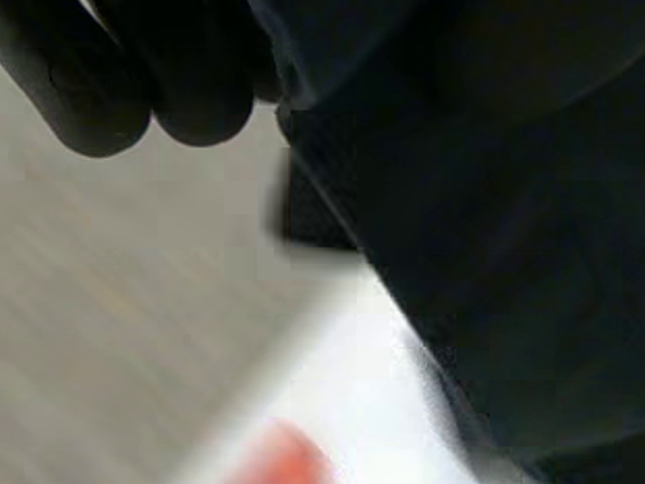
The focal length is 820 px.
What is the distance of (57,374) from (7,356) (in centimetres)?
4.4

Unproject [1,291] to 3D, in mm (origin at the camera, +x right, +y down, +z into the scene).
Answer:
(-266, 41, 670)

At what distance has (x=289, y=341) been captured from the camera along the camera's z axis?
2.429ft

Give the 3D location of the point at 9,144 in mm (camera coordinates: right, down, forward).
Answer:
(-256, -80, 650)

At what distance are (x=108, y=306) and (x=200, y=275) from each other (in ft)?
0.266

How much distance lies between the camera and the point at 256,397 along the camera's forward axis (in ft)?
2.433

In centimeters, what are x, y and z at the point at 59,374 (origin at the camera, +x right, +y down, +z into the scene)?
(-22.3, 11.1, 69.3)

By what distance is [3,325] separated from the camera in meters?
0.675

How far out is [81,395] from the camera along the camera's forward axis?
27.59 inches

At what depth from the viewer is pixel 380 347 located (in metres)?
0.641

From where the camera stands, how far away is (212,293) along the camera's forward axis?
2.344 ft

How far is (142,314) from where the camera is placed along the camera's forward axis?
0.702 metres

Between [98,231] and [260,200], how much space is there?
0.460 ft

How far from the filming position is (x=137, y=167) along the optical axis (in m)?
0.680

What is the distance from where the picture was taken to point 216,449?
0.739m

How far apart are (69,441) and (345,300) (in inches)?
10.49
